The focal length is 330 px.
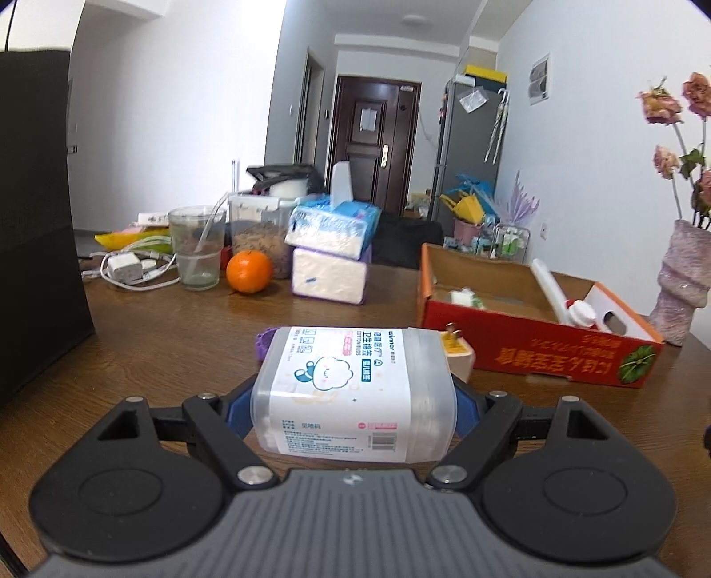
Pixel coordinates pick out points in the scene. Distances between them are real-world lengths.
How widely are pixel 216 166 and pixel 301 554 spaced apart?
296.9 centimetres

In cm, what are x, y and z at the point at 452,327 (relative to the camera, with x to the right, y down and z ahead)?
(8.6, 2.7, 28.4)

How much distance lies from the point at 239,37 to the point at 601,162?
9.100 feet

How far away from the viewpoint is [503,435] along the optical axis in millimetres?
74

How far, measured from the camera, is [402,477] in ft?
0.193

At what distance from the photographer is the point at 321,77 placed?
343.7 cm

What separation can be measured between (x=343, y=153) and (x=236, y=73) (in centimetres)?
237.6

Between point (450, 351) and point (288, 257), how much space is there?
301 mm

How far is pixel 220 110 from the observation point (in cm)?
231.7

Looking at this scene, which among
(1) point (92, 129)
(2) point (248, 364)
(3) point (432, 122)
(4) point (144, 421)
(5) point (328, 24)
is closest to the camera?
(4) point (144, 421)

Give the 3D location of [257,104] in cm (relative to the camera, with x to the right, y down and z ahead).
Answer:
(-78.7, -155.3, 228.6)

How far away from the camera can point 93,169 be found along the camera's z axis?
2.641 meters

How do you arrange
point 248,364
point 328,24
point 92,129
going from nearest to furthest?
point 248,364
point 92,129
point 328,24

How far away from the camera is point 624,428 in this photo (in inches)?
9.54

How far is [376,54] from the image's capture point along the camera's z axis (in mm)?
3706

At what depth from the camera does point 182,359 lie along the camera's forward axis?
0.293 meters

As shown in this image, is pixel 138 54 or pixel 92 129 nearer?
pixel 138 54

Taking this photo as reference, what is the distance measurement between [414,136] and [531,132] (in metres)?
2.530

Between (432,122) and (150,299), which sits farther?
(432,122)

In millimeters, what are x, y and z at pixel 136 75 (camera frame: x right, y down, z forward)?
(-2163, -2191, 2202)

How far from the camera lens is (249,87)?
222.4 cm

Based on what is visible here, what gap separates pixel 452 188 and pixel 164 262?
268.1cm

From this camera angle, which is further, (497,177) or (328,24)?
(328,24)
